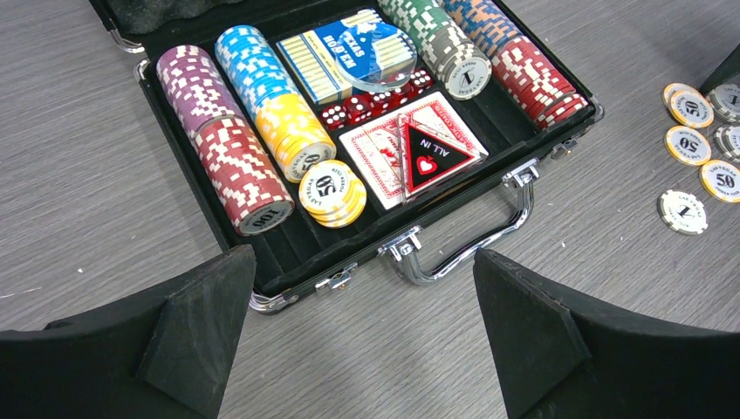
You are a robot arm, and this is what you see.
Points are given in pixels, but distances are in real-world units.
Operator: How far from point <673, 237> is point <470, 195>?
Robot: 176 mm
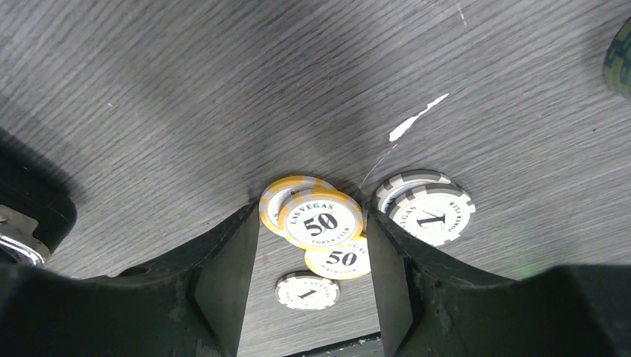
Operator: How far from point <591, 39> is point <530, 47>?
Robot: 18 mm
